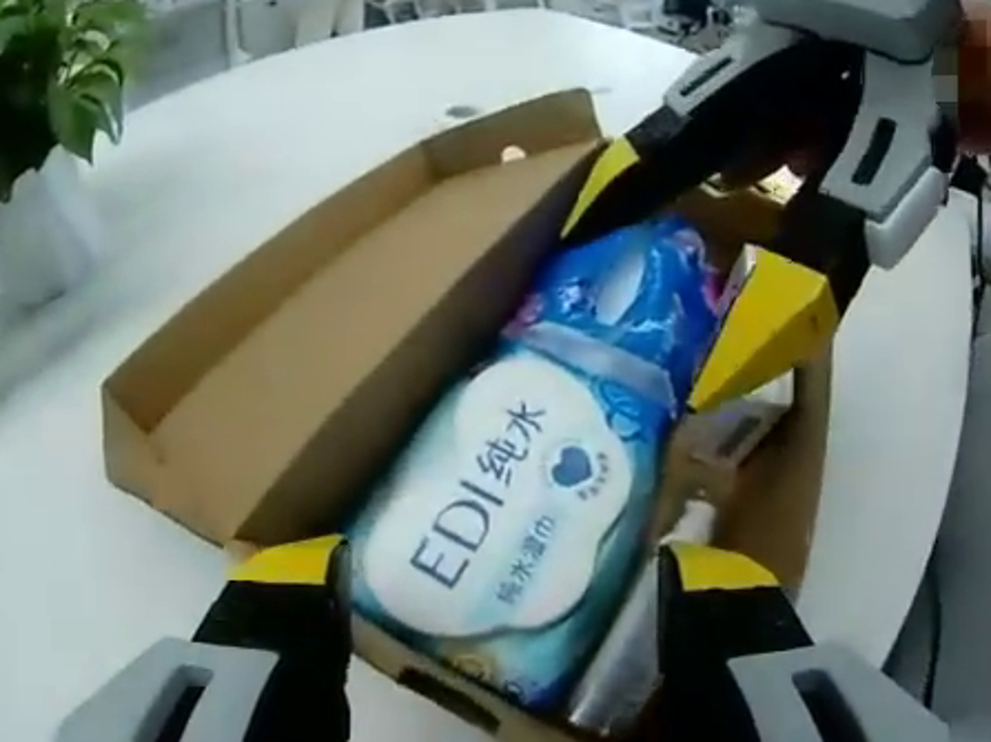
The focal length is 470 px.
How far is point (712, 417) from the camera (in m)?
0.206
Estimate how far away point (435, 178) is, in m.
0.369
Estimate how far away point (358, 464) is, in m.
0.162
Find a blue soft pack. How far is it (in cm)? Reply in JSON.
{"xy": [495, 545], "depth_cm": 14.6}
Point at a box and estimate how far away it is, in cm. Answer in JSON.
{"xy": [273, 399], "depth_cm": 17.2}
